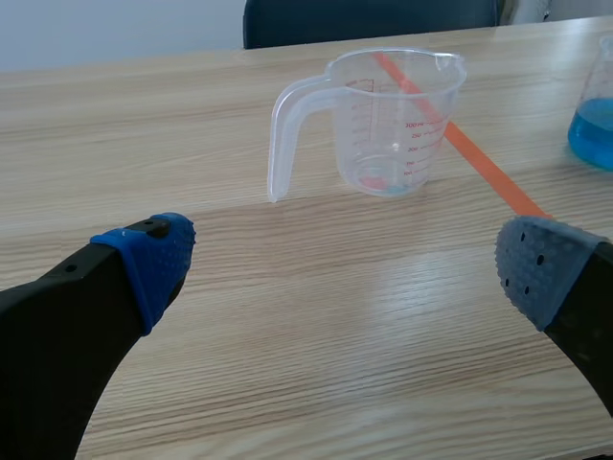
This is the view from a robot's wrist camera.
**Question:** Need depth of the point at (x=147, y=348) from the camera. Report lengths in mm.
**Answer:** 200

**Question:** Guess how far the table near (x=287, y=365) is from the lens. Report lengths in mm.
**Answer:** 190

